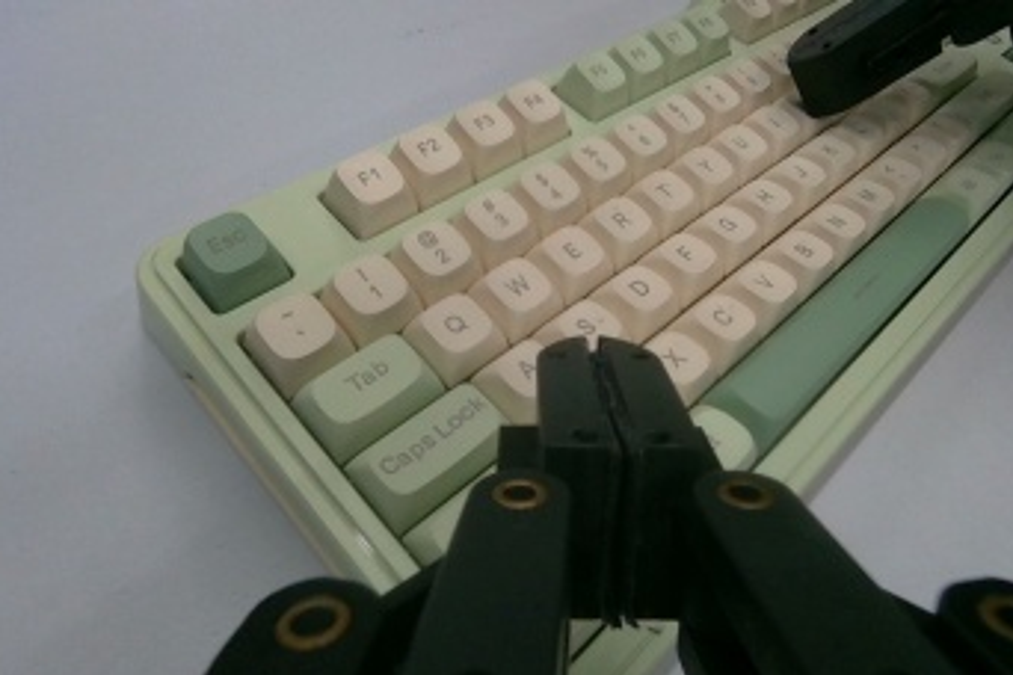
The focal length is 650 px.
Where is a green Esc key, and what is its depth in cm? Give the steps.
Location: (235, 267)
Edge pixels: (205, 224), (253, 295)
Apparent size = sqrt((253 - 205)**2 + (295 - 224)**2) = 86 px
True size ~ 1.8 cm
Depth = focal length * true size / apparent size = 650 * 1.8 / 86 = 13.6 cm
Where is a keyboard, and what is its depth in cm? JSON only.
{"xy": [632, 202], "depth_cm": 17.3}
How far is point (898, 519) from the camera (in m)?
0.160
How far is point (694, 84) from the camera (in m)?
0.204
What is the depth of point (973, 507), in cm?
16.5
